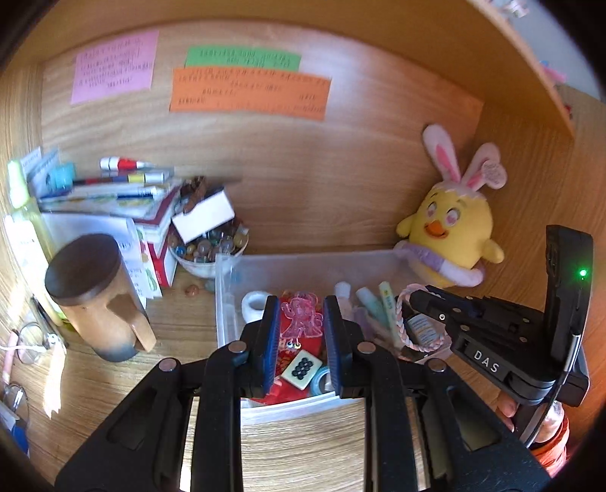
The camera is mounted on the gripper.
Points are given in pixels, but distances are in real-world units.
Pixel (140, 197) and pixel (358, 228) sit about 35.0 centimeters from each other.
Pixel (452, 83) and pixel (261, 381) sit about 47.2 centimeters from each other.
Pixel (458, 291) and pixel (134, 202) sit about 51.4 centimeters from each other.
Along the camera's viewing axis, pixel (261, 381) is 6.8 centimeters out.
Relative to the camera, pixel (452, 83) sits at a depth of 26.9 centimeters.
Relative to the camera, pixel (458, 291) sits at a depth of 36.5 centimeters.
